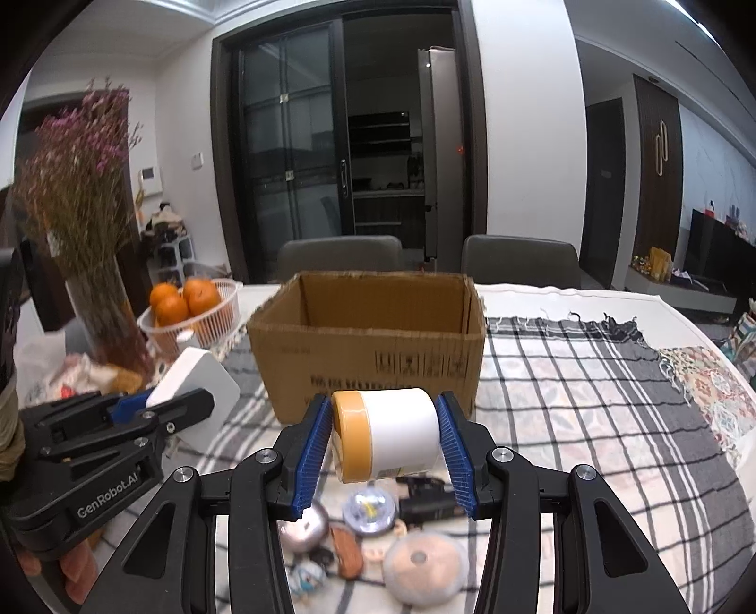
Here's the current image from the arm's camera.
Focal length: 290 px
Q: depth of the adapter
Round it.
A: 15 cm
